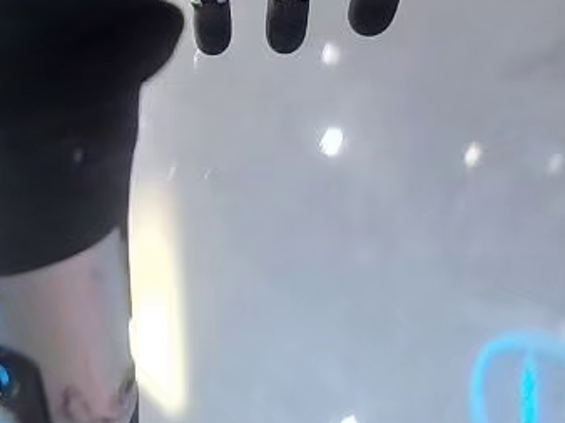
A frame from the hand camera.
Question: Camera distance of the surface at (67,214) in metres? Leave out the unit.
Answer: 0.060

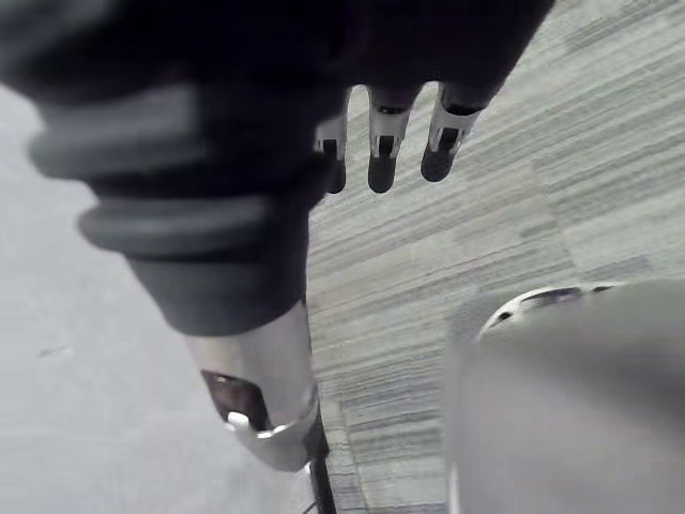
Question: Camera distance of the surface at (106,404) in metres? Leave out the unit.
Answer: 0.397

